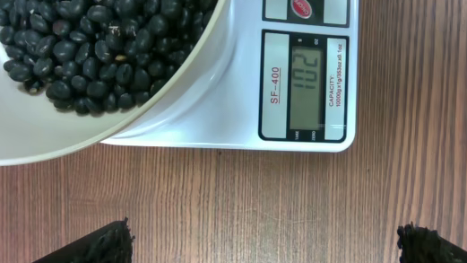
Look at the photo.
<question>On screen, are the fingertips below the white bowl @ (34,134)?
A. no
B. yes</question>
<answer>B</answer>
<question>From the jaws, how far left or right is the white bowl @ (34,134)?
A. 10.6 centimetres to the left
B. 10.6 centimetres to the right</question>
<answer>A</answer>
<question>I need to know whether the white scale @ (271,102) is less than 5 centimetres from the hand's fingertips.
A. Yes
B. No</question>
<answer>B</answer>
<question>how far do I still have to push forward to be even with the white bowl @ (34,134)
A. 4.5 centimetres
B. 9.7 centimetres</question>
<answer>A</answer>
